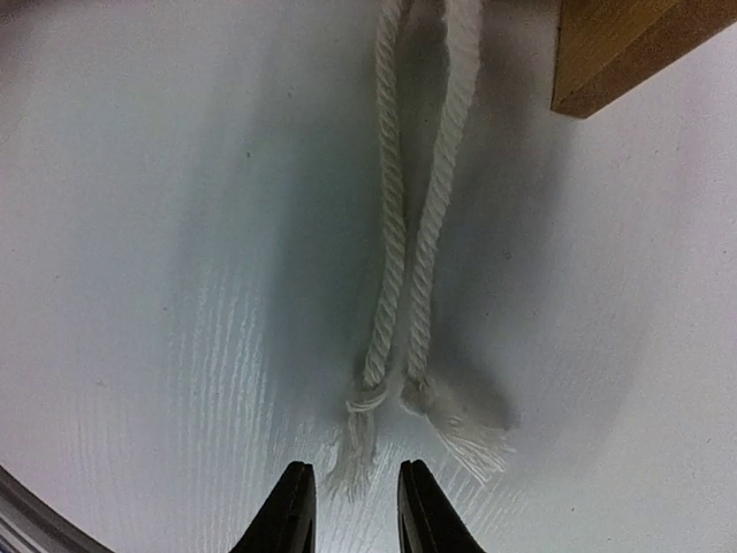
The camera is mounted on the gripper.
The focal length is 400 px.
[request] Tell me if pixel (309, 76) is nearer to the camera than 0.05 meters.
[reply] no
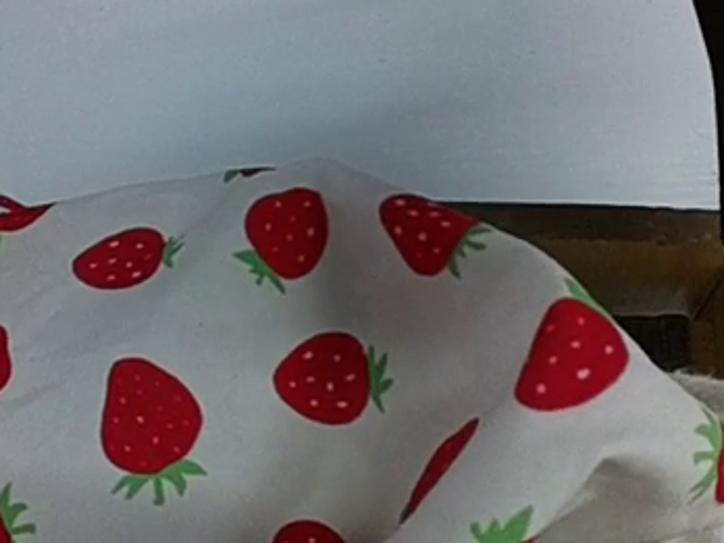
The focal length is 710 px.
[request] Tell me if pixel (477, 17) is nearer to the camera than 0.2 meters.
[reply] no
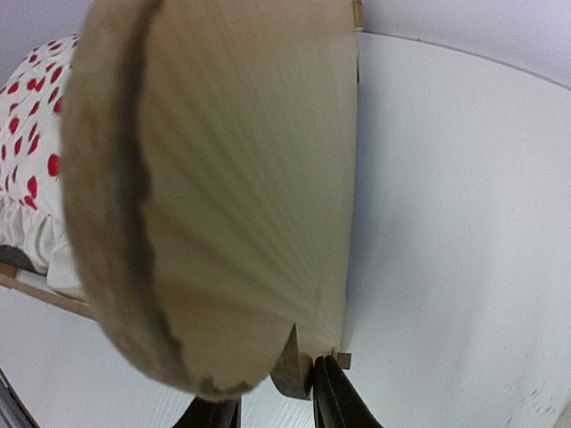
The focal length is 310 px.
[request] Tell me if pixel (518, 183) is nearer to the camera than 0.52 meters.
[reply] yes
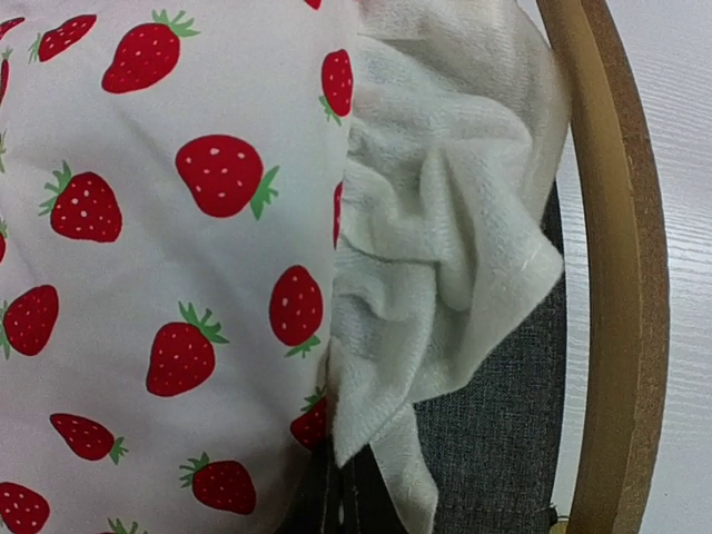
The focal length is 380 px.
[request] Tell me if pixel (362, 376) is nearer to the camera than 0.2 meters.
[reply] yes
